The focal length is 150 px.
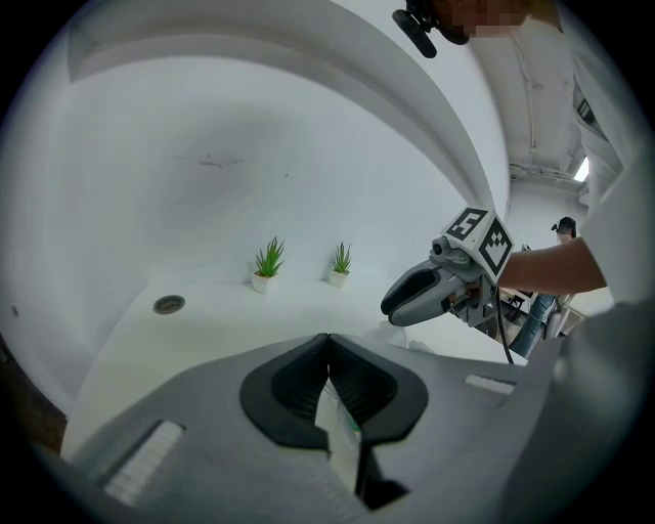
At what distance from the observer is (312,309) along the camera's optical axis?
0.341m

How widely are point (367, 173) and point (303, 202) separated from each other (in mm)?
239

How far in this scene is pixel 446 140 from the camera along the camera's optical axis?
563 millimetres

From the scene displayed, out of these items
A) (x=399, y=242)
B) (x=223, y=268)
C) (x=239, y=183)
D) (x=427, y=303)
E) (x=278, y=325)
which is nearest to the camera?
(x=427, y=303)

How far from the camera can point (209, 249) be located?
0.314 meters

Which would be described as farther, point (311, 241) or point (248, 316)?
point (311, 241)

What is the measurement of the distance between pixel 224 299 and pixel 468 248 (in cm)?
43.4

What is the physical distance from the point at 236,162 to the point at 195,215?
0.151 m

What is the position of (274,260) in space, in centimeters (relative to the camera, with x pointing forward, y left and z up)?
(35.8, 12.7, -0.2)

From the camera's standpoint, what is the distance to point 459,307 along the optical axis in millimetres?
176

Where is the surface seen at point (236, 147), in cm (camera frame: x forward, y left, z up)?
(27.2, 20.4, 25.1)

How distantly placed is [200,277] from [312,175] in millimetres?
391

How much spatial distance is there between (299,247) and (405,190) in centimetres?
48.7

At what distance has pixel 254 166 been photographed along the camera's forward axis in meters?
0.305

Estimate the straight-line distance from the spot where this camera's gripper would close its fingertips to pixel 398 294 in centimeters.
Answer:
14.8

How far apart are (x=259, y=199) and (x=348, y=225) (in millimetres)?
272

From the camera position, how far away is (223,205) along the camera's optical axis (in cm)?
30.2

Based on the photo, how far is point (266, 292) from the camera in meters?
0.352

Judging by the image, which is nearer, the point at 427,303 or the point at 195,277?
the point at 427,303

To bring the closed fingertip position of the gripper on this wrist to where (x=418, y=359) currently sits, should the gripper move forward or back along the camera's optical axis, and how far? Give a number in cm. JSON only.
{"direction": "back", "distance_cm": 5.5}

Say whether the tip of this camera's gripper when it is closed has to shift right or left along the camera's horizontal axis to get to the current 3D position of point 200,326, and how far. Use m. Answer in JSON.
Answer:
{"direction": "left", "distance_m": 0.229}

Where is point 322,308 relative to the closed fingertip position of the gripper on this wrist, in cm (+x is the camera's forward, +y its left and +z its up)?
(24.3, 2.0, -6.2)

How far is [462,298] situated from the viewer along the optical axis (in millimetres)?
158

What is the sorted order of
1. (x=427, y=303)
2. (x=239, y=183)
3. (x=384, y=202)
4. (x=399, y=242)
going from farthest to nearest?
1. (x=399, y=242)
2. (x=384, y=202)
3. (x=239, y=183)
4. (x=427, y=303)

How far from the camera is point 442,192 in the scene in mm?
716

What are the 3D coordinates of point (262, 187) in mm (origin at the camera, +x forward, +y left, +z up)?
(330, 155, 170)

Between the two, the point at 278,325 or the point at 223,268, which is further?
the point at 223,268
